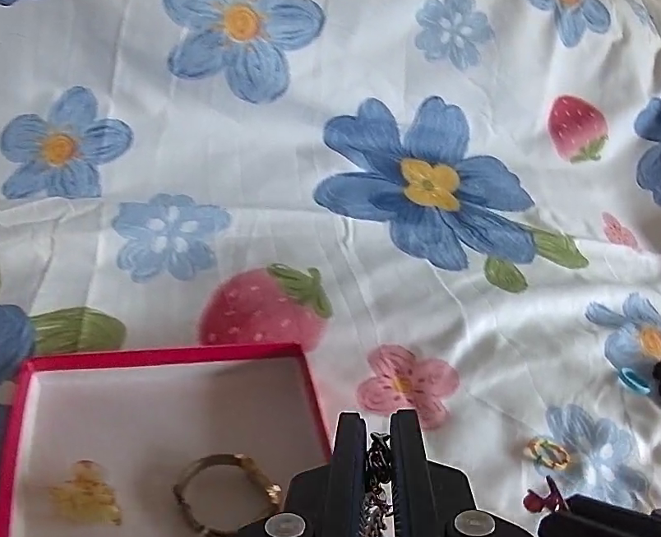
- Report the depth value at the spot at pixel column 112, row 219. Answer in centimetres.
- approximately 44.9 cm
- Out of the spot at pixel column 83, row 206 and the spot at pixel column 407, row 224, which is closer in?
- the spot at pixel column 83, row 206
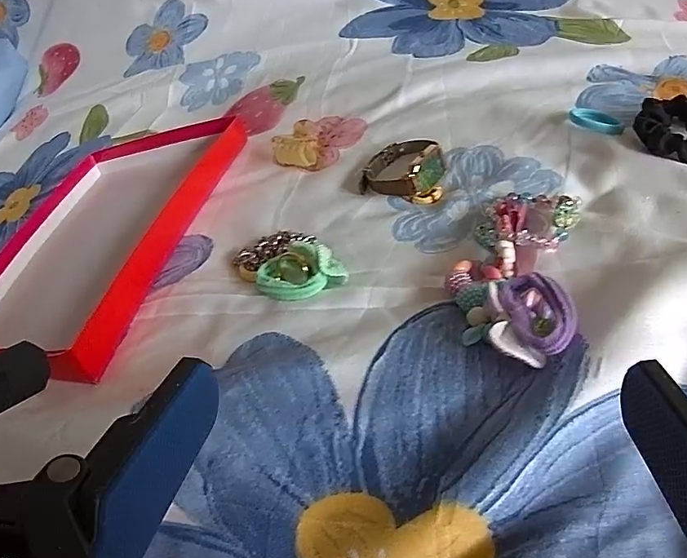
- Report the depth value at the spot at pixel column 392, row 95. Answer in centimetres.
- approximately 42.4 cm
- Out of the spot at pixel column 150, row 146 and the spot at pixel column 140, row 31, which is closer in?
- the spot at pixel column 150, row 146
